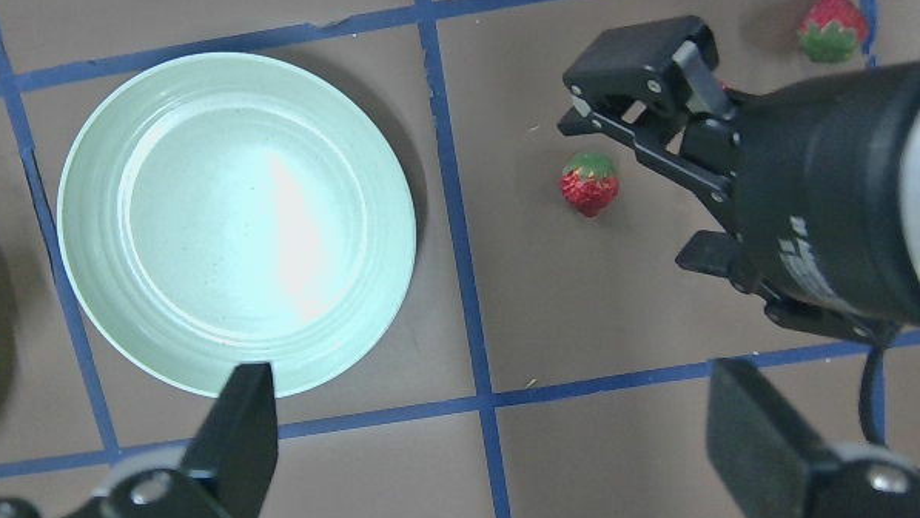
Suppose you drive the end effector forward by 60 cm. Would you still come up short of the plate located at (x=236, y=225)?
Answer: no
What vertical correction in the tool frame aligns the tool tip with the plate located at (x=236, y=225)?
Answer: 3.0 cm down.
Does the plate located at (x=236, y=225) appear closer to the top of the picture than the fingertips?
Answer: Yes.
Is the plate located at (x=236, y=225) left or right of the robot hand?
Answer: Left.
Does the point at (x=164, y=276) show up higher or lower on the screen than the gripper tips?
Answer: Higher.
